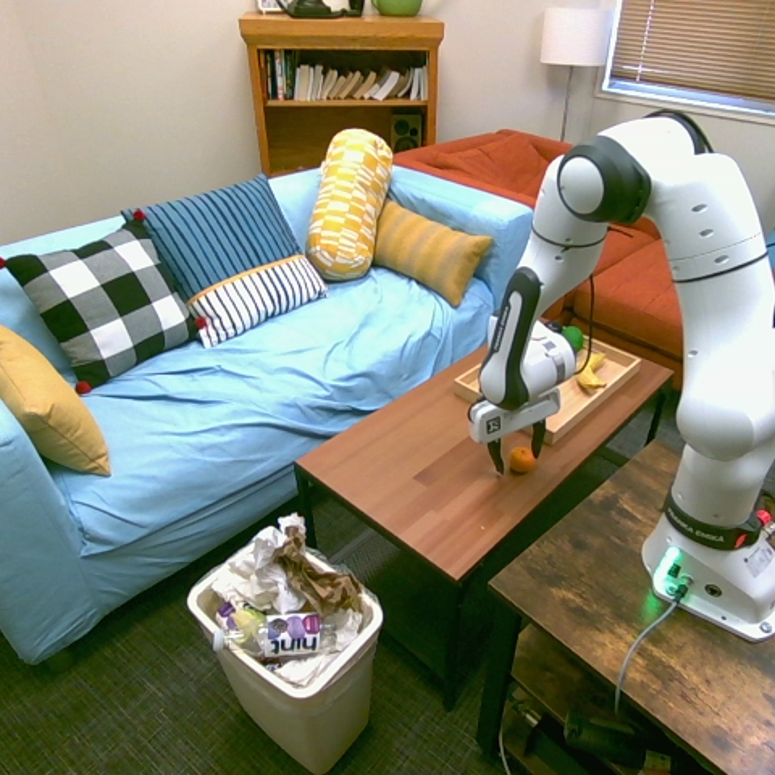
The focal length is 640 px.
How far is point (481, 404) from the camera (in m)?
1.219
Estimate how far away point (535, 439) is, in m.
1.318
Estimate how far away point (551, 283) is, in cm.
95.9
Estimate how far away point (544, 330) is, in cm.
112.6
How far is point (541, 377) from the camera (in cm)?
107.0
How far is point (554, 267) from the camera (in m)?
0.952
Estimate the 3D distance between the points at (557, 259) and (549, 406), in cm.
40.9
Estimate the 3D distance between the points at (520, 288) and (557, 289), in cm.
5.5
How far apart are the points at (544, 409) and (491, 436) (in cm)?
12.7
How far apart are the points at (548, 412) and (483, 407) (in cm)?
15.2
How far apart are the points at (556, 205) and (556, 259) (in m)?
0.078
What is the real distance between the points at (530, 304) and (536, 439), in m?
0.418
